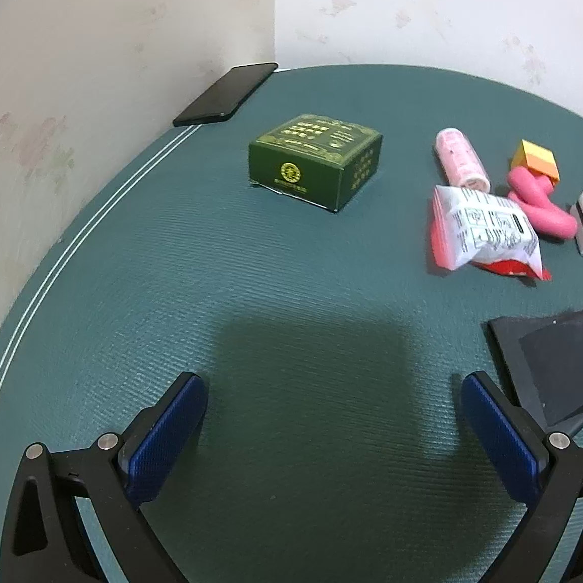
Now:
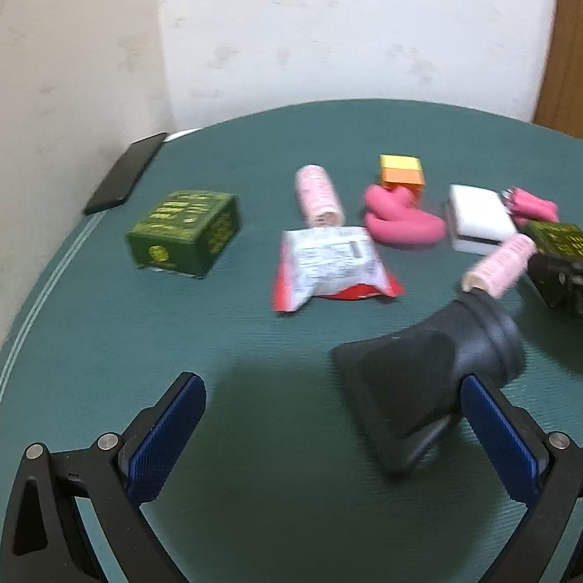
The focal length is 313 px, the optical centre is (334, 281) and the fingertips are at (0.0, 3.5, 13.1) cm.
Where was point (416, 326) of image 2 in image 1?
[578, 314]
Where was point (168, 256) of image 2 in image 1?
[299, 178]
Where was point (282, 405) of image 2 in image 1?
[433, 369]
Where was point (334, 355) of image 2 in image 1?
[489, 326]
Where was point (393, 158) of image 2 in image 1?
[534, 147]
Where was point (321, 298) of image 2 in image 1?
[471, 265]
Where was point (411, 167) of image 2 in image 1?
[549, 160]
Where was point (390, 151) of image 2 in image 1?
[528, 138]
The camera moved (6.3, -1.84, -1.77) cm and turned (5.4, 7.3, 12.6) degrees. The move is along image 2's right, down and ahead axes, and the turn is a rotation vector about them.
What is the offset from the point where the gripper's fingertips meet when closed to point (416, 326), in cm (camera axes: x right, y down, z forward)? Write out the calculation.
Match in image 1: (578, 314)
Lens distortion: too large to triangulate
Depth ≈ 13.7 cm
Right of the camera = (x - centre x) * depth / focal length = (416 - 334) * 13.7 / 313 = 3.6 cm
Down from the camera = (y - centre y) * depth / focal length = (326 - 281) * 13.7 / 313 = 2.0 cm
Offset = (right, down, depth) - fingertips = (3.6, 2.0, 13.7) - (0.0, 3.5, 13.1) = (3.6, -1.5, 0.6) cm
Between the fingers? maybe
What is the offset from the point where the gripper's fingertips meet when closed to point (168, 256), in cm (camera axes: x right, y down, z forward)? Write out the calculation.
Match in image 1: (299, 178)
Lens distortion: too large to triangulate
Depth ≈ 19.6 cm
Right of the camera ≈ -11.7 cm
Down from the camera ≈ -1.8 cm
Offset = (right, down, depth) - fingertips = (-11.7, -1.8, 19.6) - (0.0, 3.5, 13.1) = (-11.7, -5.3, 6.5) cm
Between the fingers? no
